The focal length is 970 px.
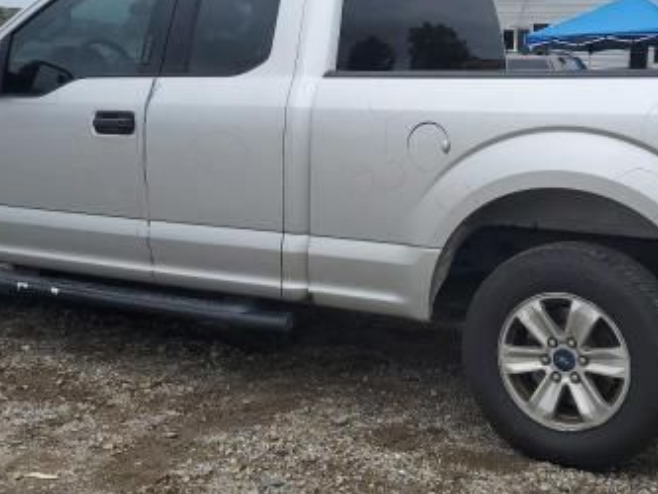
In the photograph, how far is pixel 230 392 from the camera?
14.5 ft

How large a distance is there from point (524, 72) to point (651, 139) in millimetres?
569

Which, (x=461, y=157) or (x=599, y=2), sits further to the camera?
(x=599, y=2)

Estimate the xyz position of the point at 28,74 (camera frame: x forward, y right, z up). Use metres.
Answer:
(4.79, -1.44, 0.84)

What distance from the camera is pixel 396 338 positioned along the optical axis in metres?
5.17

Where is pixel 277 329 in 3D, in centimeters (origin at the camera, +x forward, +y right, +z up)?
(407, -21, -34)

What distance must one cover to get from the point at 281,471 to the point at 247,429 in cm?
43

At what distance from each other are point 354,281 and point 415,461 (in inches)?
29.3

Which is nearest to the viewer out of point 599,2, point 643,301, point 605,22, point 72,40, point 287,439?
point 643,301

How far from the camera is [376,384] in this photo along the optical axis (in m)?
4.49

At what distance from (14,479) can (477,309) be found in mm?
1751

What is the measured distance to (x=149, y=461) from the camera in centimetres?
369

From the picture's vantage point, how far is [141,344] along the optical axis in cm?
513

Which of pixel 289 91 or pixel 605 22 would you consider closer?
pixel 289 91

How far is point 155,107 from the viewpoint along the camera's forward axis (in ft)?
14.1

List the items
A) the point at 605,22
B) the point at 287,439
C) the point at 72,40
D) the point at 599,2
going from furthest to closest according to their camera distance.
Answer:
the point at 599,2, the point at 605,22, the point at 72,40, the point at 287,439

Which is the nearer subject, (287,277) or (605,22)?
(287,277)

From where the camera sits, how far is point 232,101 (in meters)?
4.08

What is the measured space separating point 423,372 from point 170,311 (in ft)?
4.06

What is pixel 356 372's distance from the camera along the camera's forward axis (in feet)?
15.3

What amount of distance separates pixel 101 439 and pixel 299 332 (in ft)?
5.17

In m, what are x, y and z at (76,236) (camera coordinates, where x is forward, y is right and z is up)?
(4.67, -1.18, 0.05)

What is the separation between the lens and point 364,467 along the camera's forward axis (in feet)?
11.8
